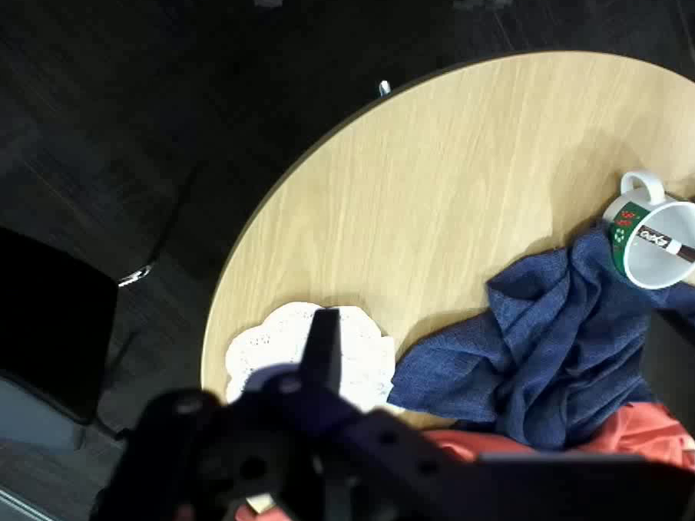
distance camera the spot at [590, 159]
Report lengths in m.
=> 0.702 m.
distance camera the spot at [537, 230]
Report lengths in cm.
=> 73.4 cm.
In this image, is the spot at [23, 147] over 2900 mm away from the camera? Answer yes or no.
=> No.
